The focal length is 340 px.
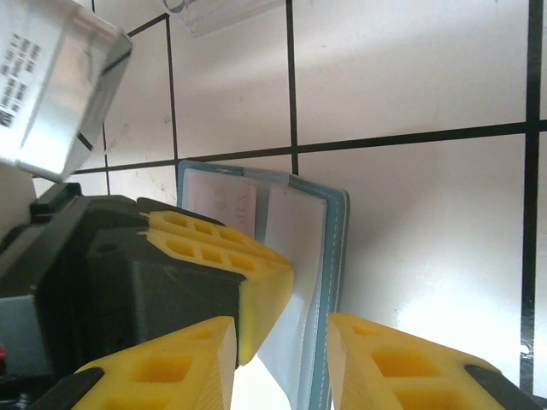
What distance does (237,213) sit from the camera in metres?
0.188

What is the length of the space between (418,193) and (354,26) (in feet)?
0.263

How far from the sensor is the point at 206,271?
0.105 m

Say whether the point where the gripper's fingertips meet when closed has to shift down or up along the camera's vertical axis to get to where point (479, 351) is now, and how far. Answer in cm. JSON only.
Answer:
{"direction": "down", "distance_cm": 2.3}

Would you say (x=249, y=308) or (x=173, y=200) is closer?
(x=249, y=308)

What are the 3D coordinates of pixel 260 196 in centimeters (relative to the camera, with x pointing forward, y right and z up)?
(17.9, -0.7, 0.7)

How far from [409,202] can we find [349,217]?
28mm

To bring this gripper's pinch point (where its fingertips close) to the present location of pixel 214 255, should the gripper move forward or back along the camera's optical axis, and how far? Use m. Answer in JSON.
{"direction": "forward", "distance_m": 0.029}

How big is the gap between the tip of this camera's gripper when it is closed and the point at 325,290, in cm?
3.7

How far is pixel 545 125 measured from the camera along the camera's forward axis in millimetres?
114

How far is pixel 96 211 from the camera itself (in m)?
0.120

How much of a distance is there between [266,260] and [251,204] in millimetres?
52

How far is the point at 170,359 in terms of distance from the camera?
70 millimetres

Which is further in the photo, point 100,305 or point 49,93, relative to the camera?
point 100,305

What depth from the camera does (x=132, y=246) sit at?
0.104 metres

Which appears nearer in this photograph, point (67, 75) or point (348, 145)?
point (67, 75)

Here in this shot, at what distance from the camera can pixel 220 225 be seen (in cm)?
15.6

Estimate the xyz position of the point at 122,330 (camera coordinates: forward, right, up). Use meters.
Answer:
(0.103, -0.046, -0.038)

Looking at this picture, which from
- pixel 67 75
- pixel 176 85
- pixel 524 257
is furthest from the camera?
pixel 176 85

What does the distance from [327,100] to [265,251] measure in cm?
7.9

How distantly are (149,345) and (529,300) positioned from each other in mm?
130

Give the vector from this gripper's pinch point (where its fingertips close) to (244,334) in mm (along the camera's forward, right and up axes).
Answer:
(21, -12, -8)

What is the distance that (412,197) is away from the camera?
143 millimetres

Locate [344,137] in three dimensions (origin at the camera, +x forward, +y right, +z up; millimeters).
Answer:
(160, 33, 33)

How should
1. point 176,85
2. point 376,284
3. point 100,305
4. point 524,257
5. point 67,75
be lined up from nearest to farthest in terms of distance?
point 67,75 → point 100,305 → point 524,257 → point 376,284 → point 176,85

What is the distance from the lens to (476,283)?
0.432 feet

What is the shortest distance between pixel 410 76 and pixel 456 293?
0.091m
